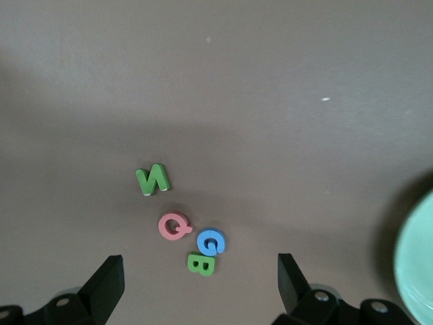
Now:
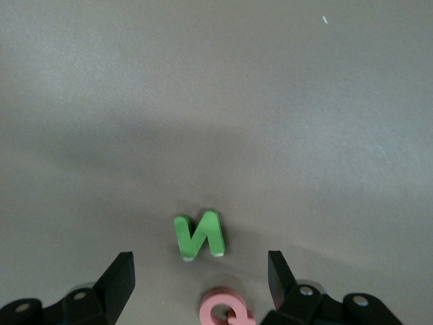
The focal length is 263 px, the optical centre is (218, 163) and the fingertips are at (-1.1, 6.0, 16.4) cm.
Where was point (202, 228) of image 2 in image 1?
[152, 175]
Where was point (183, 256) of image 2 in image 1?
[144, 193]
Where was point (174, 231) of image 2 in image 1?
[136, 178]
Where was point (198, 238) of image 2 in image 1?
[151, 181]
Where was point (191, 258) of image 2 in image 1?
[149, 194]
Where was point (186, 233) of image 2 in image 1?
[144, 179]
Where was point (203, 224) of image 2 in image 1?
[153, 172]
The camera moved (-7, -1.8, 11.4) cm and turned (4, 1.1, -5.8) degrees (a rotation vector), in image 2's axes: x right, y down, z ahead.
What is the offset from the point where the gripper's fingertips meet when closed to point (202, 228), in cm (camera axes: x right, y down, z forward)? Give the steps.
In image 1: (152, 175)
Lens distortion: small
Without the rotation = (152, 175) rotated by (-4, -1.1, 5.8) degrees = (144, 186)
Shift in x = 144 - 202 = -58 px
Pixels from centre = 144 - 218 = -74 px
Depth = (focal length × move right - pixels from centre × move ahead) / shift = (263 × (-7) - (-74) × 11.4) / (-58) = (-1841 - (-843.6)) / (-58) = -997.4 / (-58) = 17.2 cm
Right of the camera = (x - centre x) × depth / focal length = (202 - 218) × 17.2 / 263 = -1.0 cm
Down from the camera = (y - centre y) × depth / focal length = (228 - 163) × 17.2 / 263 = 4.3 cm
From the fingertips = (right, down, depth) - fingertips = (-1.0, 4.3, 17.2) - (-1.1, 6.0, 16.4) = (0.1, -1.7, 0.8) cm
Between the fingers? maybe
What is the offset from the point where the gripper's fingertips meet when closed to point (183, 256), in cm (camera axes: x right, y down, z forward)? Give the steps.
In image 1: (144, 193)
Lens distortion: small
Without the rotation = (144, 193) rotated by (-4, -1.1, 5.8) degrees = (134, 204)
Shift in y = 204 - 256 = -52 px
Pixels from centre = 204 - 163 = 41 px
Depth = (focal length × move down - pixels from centre × move ahead) / shift = (263 × (-1.8) - 41 × 11.4) / (-52) = (-473.4 - 467.4) / (-52) = -940.8 / (-52) = 18.1 cm
Right of the camera = (x - centre x) × depth / focal length = (183 - 218) × 18.1 / 263 = -2.4 cm
Down from the camera = (y - centre y) × depth / focal length = (256 - 163) × 18.1 / 263 = 6.4 cm
From the fingertips = (right, down, depth) - fingertips = (-2.4, 6.4, 18.1) - (-1.1, 6.0, 16.4) = (-1.3, 0.4, 1.7) cm
Between the fingers? no
